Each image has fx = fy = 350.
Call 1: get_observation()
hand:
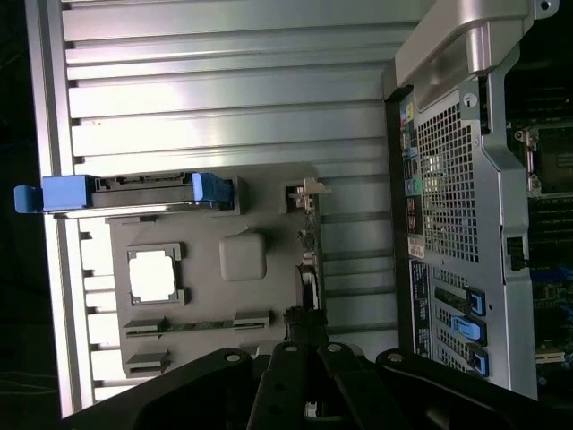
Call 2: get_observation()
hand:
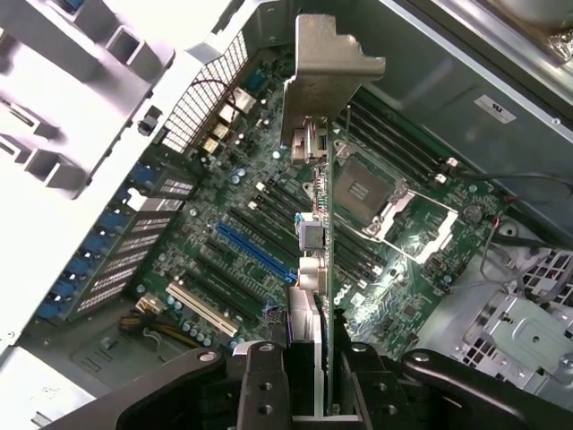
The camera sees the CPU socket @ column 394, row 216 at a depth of 363 millimetres.
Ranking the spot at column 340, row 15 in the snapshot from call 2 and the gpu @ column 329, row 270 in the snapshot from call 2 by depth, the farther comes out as the spot at column 340, row 15 in the snapshot from call 2.
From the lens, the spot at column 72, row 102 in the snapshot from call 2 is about 383 millimetres away.
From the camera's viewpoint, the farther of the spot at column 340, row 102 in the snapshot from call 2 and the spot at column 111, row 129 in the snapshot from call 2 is the spot at column 111, row 129 in the snapshot from call 2.
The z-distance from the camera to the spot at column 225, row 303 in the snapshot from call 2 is 373 millimetres.
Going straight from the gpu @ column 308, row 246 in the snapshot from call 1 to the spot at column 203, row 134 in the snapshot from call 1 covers 167 millimetres.
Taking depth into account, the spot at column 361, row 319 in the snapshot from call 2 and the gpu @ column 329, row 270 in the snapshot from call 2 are 271 millimetres apart.
